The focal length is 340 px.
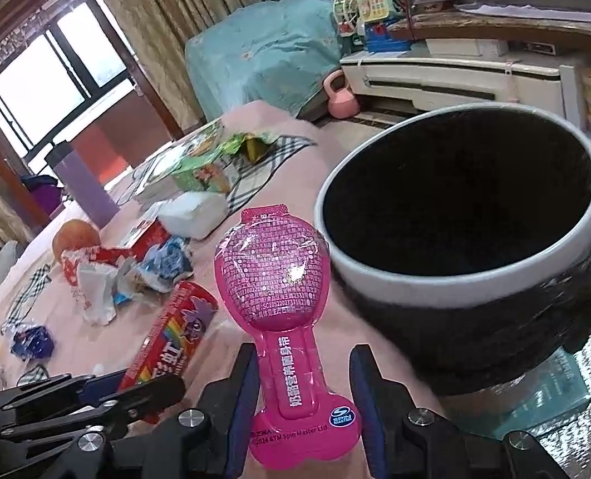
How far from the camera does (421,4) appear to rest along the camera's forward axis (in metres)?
1.12

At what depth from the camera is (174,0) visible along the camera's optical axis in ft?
6.30

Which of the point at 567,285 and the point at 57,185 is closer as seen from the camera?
the point at 567,285

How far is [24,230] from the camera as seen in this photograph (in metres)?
2.07

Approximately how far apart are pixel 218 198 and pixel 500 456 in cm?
33.2

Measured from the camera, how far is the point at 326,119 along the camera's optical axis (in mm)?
1855

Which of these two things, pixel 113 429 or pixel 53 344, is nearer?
pixel 113 429

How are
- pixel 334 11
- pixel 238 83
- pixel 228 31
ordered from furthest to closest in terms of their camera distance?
pixel 228 31 → pixel 238 83 → pixel 334 11

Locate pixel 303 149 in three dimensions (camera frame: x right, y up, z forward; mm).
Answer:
(9, 106, 393)

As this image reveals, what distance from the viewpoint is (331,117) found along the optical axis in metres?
1.83

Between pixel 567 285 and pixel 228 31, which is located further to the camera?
pixel 228 31

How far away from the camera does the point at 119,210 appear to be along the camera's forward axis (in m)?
0.63

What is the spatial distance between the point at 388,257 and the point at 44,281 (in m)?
0.67

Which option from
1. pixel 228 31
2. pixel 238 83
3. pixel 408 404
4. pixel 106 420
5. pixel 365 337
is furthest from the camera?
pixel 228 31

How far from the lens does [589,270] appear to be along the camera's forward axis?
12.5 cm

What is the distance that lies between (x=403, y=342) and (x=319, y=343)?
47mm

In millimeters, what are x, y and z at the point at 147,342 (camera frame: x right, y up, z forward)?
(-84, -57, 175)

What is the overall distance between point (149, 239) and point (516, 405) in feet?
1.45

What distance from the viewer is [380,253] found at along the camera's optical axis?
0.28 meters

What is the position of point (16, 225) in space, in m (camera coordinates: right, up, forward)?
(-2.178, 0.161, 2.021)

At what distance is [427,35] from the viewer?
988mm

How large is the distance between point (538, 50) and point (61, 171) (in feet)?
4.22

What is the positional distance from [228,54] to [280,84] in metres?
0.46
